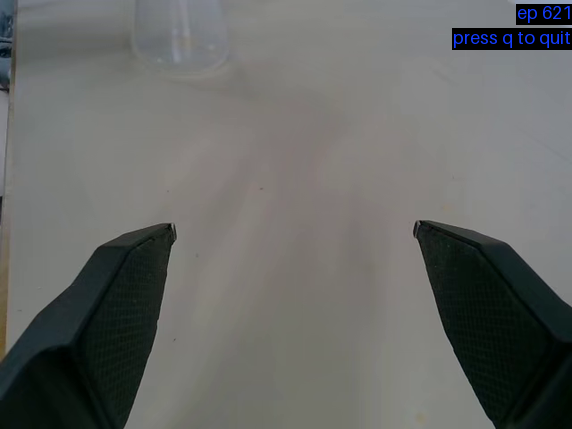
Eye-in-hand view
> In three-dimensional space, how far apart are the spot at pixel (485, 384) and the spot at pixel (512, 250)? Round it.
3 centimeters.
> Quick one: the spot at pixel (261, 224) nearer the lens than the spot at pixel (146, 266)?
No.
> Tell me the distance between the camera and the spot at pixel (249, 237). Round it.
19 centimeters.
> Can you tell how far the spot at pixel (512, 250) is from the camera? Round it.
7 centimeters.
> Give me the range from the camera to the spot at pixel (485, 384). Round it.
7 centimeters.
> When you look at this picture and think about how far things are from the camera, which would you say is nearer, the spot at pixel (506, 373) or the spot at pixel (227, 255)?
The spot at pixel (506, 373).
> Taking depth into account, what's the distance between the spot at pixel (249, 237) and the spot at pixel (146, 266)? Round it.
11 centimeters.
